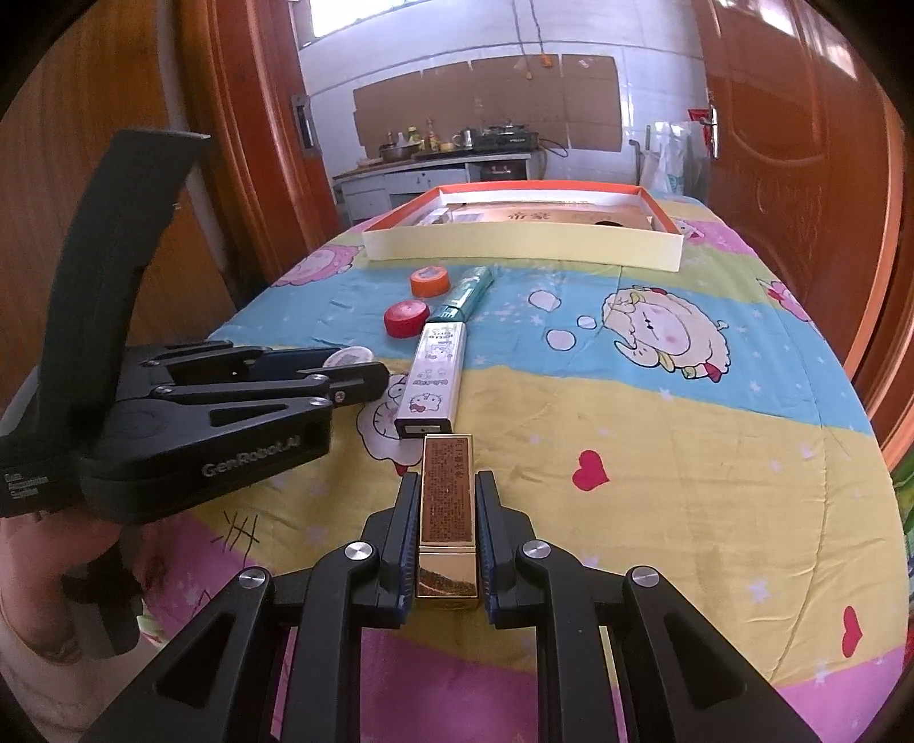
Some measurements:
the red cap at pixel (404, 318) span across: 2.8 cm
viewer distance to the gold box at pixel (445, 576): 8.9 cm
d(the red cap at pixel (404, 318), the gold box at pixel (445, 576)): 15.8 cm
